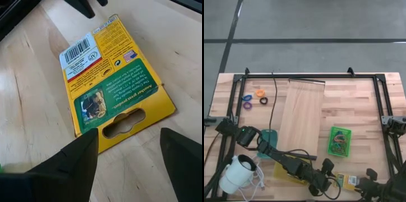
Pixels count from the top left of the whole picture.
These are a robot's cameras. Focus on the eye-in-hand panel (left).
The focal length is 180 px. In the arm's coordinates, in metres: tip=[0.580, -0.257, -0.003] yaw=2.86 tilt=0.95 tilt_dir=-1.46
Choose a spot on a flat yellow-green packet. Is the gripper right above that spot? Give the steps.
Flat yellow-green packet: at (115, 78)
Where the gripper would land: (137, 139)
Gap right in the image ≈ -0.013 m
Gap up in the image ≈ 0.047 m
Image right, in the arm's axes = (cos(yaw), sin(yaw)) = (cos(2.86), sin(2.86)) = (-0.961, 0.278)
Image up, in the arm's axes = (-sin(yaw), cos(yaw)) = (-0.278, -0.961)
Move = gap right · image right + gap up · image up = -0.013 · (-0.961, 0.278) + 0.047 · (-0.278, -0.961) = (-0.001, -0.049) m
Goal = tip + move = (0.580, -0.257) + (-0.001, -0.049) = (0.579, -0.306) m
Length of the move = √((-0.001)² + (-0.049)²) = 0.049 m
Lined up (within 0.02 m)? 0.049 ≥ 0.02, so no
